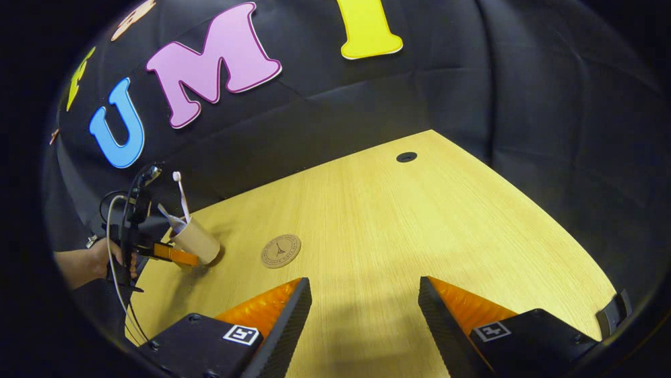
**Question:** How far apart, point to point, are the desktop @ (394,229) and the coaster @ (279,250)? Tell me briefly.
**Answer:** About 211 mm.

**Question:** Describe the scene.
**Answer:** A pale wooden table stands against black fabric decorated with large colourful letters. On the left, a hand holds a second gripper device next to a cup with toothbrush-like items in it, and a round brown coaster lies nearby. Two black and orange gripper fingers reach in from the bottom of the view.

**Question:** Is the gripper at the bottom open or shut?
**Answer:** It is open, with a gap between its two fingers.

**Question:** Which is at less depth: the desktop @ (394,229) or the coaster @ (279,250)? Tell me briefly.
**Answer:** The desktop, I think.

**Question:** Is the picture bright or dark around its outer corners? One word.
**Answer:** Dark

**Question:** what depth is the cup @ (197,240) at
Tell me briefly.
**Answer:** 375 mm from the camera.

